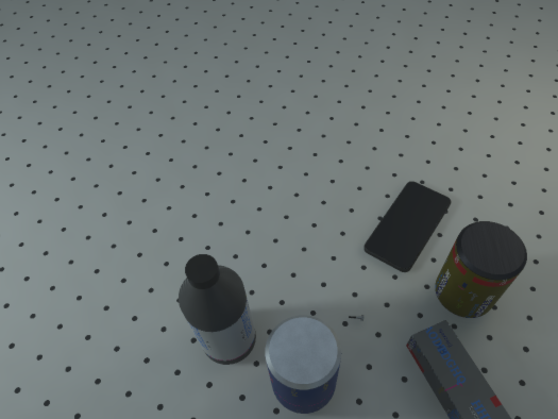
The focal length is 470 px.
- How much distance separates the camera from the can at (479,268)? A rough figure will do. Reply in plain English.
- It's roughly 485 mm from the lens.
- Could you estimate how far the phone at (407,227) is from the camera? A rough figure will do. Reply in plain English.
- I'd estimate 640 mm.
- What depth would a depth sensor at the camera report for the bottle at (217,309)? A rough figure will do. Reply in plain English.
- Estimated at 444 mm.
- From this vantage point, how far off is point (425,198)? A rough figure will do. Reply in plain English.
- About 667 mm from the camera.
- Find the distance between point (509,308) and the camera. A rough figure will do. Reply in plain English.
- It's roughly 571 mm from the lens.
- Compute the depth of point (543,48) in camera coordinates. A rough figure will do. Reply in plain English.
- Looks like 860 mm.
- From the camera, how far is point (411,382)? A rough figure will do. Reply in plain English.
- I'd estimate 526 mm.
